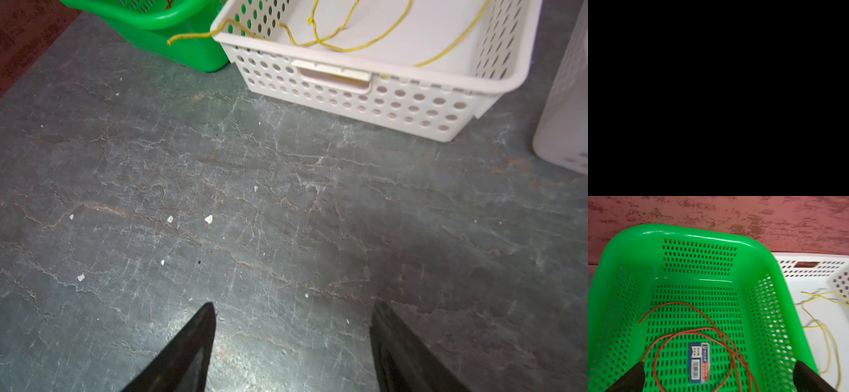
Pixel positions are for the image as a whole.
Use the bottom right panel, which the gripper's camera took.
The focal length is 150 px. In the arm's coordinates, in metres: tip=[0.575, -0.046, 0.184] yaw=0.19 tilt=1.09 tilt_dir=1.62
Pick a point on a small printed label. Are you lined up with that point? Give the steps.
Small printed label: at (699, 362)
Where the gripper would land if lowered vertically: (692, 384)
Gap right in the image ≈ 0.007 m
Gap up in the image ≈ 0.028 m
Image right, in the arm's axes = (cos(yaw), sin(yaw)) = (cos(0.19), sin(0.19)) = (0.982, 0.189)
Image up, in the arm's axes = (-sin(yaw), cos(yaw)) = (-0.189, 0.982)
Move = gap right × image right + gap up × image up = 0.007 × (0.982, 0.189) + 0.028 × (-0.189, 0.982) = (0.002, 0.029) m
Target = tip + move = (0.575, -0.046) + (0.002, 0.029) = (0.577, -0.017) m
Length of the move = √(0.002² + 0.029²) = 0.029 m
Lined up (within 0.02 m)? 0.029 ≥ 0.02, so no
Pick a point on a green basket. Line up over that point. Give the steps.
Green basket: at (692, 232)
Where the gripper would land if lowered vertically: (692, 384)
Gap right in the image ≈ -0.030 m
Gap up in the image ≈ 0.198 m
Image right, in the arm's axes = (cos(yaw), sin(yaw)) = (cos(0.19), sin(0.19)) = (0.982, 0.189)
Image up, in the arm's axes = (-sin(yaw), cos(yaw)) = (-0.189, 0.982)
Move = gap right × image right + gap up × image up = -0.030 × (0.982, 0.189) + 0.198 × (-0.189, 0.982) = (-0.067, 0.189) m
Target = tip + move = (0.575, -0.046) + (-0.067, 0.189) = (0.508, 0.143) m
Length of the move = √((-0.067)² + 0.189²) = 0.201 m
Lined up before moving (within 0.02 m)? 0.201 ≥ 0.02, so no
